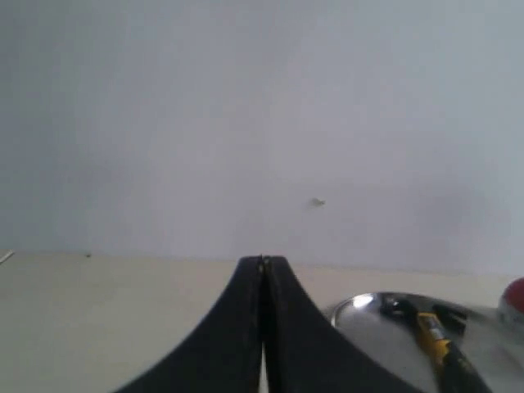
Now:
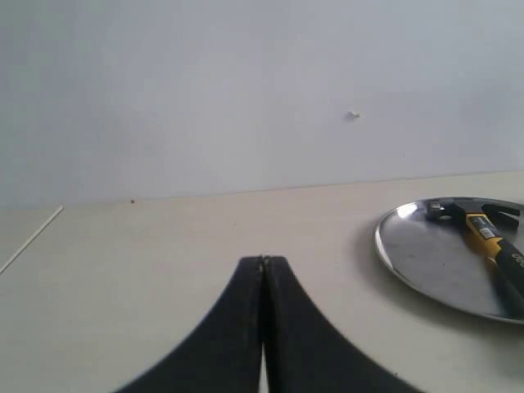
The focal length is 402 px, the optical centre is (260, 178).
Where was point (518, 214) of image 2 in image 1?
[465, 318]
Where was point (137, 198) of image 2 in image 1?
[92, 253]
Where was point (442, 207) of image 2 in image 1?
[396, 302]
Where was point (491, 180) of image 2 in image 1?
[442, 281]
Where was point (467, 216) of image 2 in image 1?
[419, 315]
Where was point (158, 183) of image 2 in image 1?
[119, 240]
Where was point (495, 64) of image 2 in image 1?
[451, 174]
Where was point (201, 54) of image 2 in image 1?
[186, 123]
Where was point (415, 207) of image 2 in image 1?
[370, 299]
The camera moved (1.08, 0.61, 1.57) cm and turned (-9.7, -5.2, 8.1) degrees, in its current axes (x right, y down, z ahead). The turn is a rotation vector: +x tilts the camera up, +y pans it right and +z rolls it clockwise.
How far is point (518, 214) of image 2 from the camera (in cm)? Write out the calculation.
Match in image 1: (465, 318)
Lens distortion: small
Corrected for the turn = (465, 318) rotated by (9.7, 5.2, -8.1) degrees = (518, 218)
Shift in y = 218 − 214 = 4 px, too small to triangulate
Depth by eye ≈ 53.9 cm
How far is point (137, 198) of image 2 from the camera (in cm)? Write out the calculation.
Match in image 1: (92, 253)
Lens distortion: small
Corrected for the turn = (92, 253) rotated by (9.7, 5.2, -8.1) degrees = (143, 202)
Shift in x = 143 − 137 = 6 px, too small to triangulate
Depth by eye ≈ 72.4 cm
